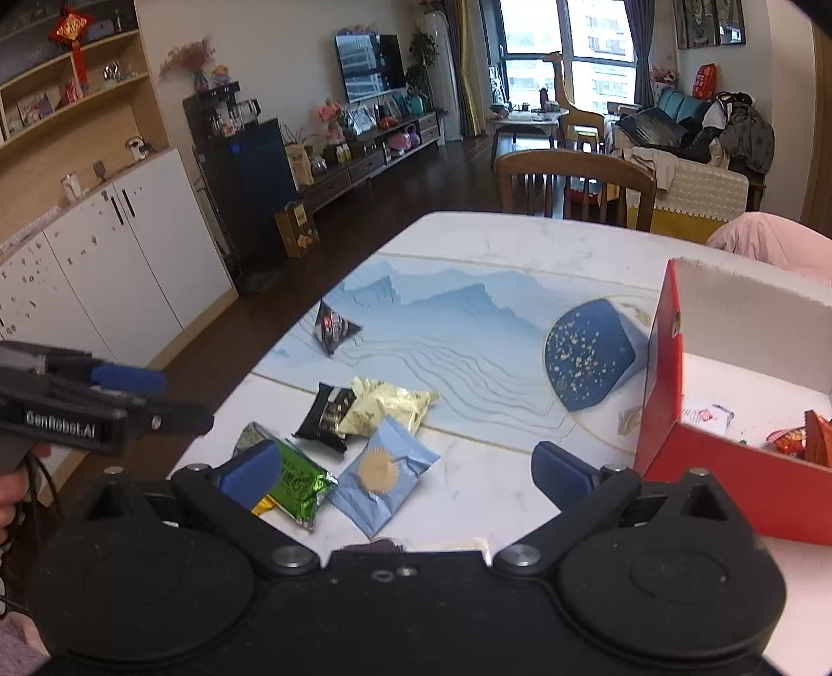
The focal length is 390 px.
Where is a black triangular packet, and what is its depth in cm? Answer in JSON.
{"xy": [333, 328], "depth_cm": 43.3}
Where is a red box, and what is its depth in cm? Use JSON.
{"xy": [728, 468], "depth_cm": 17.2}
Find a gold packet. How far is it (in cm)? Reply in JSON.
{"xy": [388, 406], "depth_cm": 31.8}
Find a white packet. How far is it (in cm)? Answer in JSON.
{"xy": [707, 416], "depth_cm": 26.6}
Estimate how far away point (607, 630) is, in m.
0.036
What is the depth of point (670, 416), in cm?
19.5
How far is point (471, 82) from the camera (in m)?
3.875
